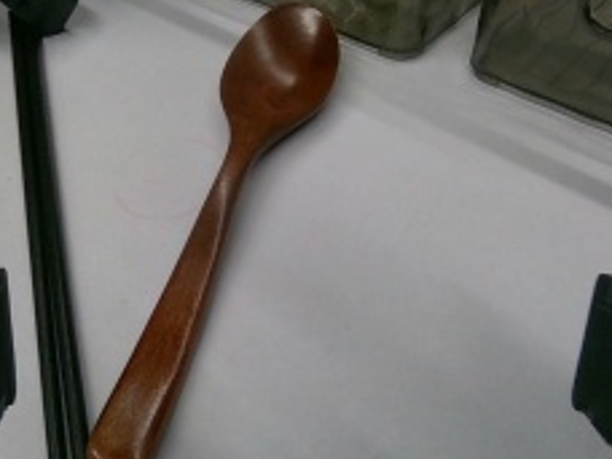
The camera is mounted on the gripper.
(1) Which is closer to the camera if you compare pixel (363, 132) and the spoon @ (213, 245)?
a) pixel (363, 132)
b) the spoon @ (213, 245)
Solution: b
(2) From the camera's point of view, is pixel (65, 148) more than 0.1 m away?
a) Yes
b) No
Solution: a
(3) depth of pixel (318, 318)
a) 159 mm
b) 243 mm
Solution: a
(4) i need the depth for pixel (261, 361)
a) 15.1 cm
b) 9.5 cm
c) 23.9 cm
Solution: a
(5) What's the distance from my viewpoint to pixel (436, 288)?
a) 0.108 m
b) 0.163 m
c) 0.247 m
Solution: b
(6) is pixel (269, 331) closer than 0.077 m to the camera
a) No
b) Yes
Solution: a
